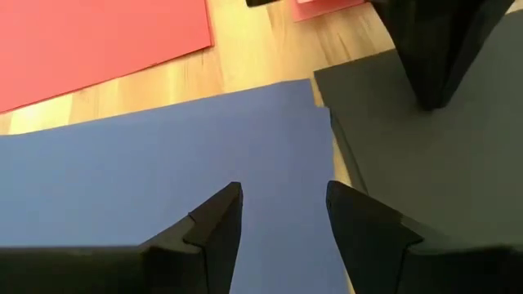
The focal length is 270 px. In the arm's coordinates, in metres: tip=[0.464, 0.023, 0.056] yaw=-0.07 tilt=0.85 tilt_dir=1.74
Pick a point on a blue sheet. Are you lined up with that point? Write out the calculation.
Blue sheet: at (163, 188)
Spot straight below the gripper: (302, 218)
Gap right in the image ~ -0.088 m
Gap up in the image ~ 0.023 m
Image right, in the arm's axes = (cos(yaw), sin(yaw)) = (cos(-0.07), sin(-0.07)) = (0.998, -0.070)
Image up, in the arm's axes = (-sin(yaw), cos(yaw)) = (0.070, 0.998)
Move = gap right * image right + gap up * image up = -0.088 * (0.998, -0.070) + 0.023 * (0.070, 0.998) = (-0.086, 0.029) m
Goal = tip + move = (0.464, 0.023) + (-0.086, 0.029) = (0.378, 0.052) m
Distance to move = sqrt((-0.086)**2 + 0.029**2) = 0.091 m
Lined up (within 0.02 m)? 0.091 >= 0.02, so no
